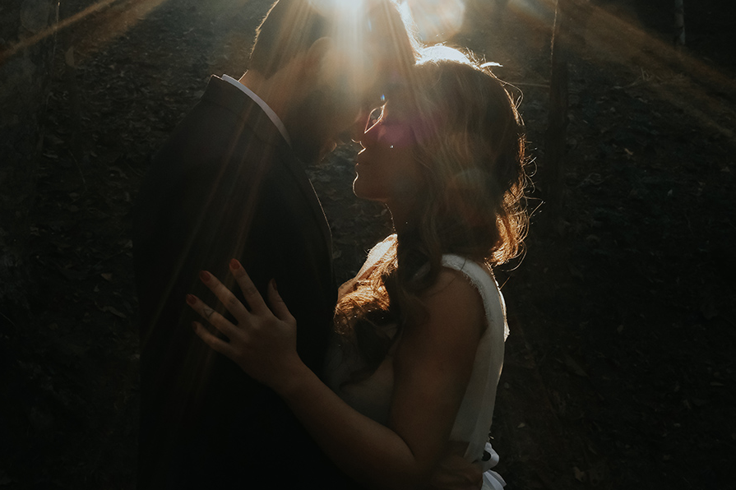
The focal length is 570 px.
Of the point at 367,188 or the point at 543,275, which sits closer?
the point at 367,188

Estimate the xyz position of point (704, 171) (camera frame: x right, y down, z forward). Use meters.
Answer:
(5.08, -1.11, 8.44)

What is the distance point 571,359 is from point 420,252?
437 cm

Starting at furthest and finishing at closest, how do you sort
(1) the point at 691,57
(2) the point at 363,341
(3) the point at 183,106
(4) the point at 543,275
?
(1) the point at 691,57 > (3) the point at 183,106 > (4) the point at 543,275 > (2) the point at 363,341

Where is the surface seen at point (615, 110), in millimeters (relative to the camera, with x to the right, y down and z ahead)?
(4317, -2346, 9733)

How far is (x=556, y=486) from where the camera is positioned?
16.6 ft

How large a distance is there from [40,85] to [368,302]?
266 centimetres

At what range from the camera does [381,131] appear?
8.35 ft

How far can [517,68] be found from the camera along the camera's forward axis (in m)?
11.1

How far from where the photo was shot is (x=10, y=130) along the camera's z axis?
3.41m

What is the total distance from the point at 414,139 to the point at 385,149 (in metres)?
0.18

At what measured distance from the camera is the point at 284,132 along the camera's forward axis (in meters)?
2.30

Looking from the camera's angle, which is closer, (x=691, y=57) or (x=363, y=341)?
(x=363, y=341)

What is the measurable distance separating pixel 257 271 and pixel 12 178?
2.41 meters

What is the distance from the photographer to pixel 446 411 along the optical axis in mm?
2056

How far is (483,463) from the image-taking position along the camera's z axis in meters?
2.55

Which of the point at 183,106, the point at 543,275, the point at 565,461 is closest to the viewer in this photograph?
the point at 565,461

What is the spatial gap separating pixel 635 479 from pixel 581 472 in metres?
0.49

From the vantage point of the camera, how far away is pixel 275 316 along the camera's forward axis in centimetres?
196

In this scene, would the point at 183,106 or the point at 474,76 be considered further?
the point at 183,106

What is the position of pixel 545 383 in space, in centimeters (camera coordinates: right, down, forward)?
(182, 142, 583)

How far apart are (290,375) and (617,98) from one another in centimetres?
997

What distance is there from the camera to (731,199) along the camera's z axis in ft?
26.1
